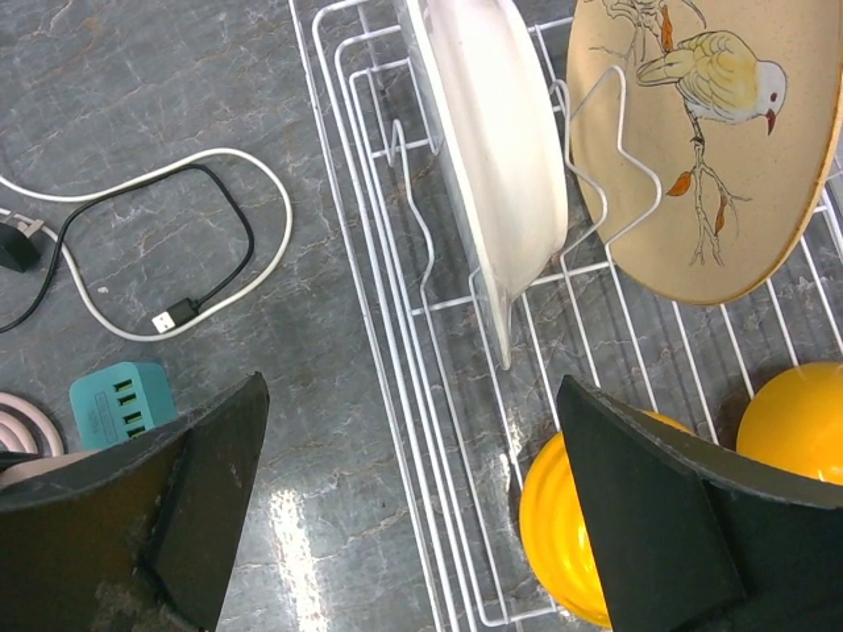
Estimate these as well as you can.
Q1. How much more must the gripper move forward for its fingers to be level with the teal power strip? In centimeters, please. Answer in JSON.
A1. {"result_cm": 9.1}

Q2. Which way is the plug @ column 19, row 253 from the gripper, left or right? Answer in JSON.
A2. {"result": "left"}

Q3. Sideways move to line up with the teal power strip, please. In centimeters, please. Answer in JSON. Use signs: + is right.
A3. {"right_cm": -18.9}

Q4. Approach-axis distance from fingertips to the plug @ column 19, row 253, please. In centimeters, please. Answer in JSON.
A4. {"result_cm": 18.4}

